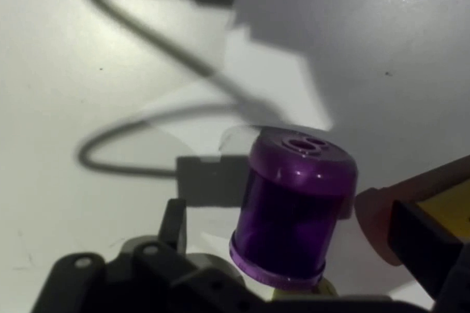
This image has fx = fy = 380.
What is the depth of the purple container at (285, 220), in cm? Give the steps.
Real span ≈ 4.2 cm
Edge pixels: (242, 200), (337, 221)
Span in pixels = √((337 − 242)² + (221 − 200)²) = 97 px
Depth = focal length × real span / span in pixels = 380 × 4.2 / 97 = 16.5 cm
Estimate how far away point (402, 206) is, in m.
0.15
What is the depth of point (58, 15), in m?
0.17
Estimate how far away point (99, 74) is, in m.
0.18
